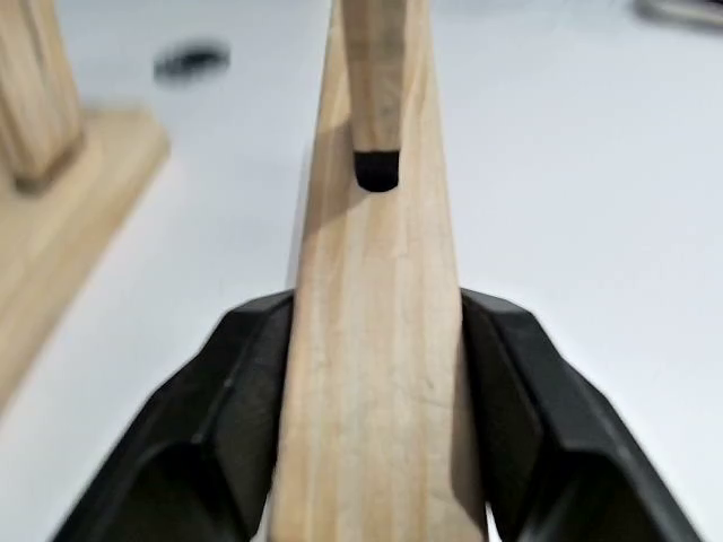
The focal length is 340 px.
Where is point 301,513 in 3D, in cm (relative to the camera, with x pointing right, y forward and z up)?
(-1.2, 6.3, -4.1)

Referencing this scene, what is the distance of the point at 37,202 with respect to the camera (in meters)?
0.149

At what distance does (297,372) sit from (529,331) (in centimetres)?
4.8

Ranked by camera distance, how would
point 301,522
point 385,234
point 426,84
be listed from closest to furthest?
1. point 301,522
2. point 385,234
3. point 426,84

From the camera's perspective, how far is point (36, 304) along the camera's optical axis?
13.2 cm

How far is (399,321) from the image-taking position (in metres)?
0.079

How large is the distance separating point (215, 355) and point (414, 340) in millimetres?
41

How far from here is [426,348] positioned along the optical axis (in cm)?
7.7

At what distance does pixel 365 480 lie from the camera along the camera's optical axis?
2.53 inches

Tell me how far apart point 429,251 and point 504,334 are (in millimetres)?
32

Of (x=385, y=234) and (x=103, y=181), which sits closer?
(x=385, y=234)

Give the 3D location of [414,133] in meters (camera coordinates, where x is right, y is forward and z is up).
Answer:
(0.015, 0.107, 0.048)

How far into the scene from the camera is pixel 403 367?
0.074 metres

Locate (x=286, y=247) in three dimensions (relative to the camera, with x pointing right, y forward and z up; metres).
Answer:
(-0.036, 0.154, 0.018)

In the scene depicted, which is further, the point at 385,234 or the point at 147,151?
the point at 147,151

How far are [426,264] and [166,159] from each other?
6.84 inches

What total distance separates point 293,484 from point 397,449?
21 mm

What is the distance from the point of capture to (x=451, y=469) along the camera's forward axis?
0.066 meters

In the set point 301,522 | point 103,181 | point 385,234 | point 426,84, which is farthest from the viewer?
point 103,181

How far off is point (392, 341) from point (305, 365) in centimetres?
2.0

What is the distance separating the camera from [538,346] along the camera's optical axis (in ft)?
0.201

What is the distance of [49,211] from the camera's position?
14.9cm

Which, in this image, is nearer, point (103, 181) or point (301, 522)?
point (301, 522)
